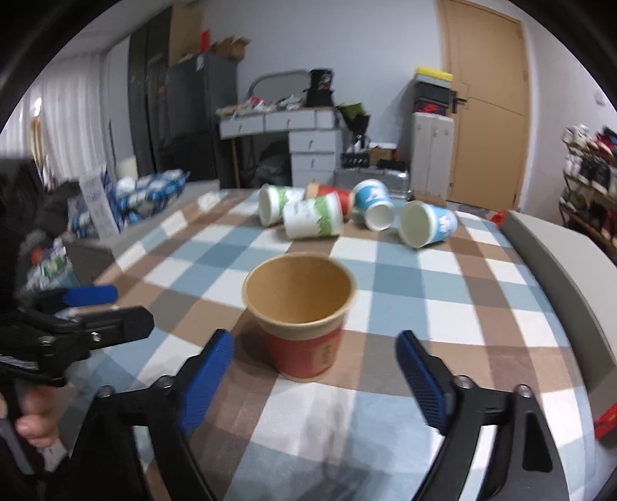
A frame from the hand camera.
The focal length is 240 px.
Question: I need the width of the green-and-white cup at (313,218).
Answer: 2.3 inches

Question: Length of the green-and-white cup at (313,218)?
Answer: 3.4 inches

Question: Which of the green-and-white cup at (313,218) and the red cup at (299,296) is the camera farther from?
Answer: The green-and-white cup

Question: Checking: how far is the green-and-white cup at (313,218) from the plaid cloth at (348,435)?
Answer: 11.0 inches

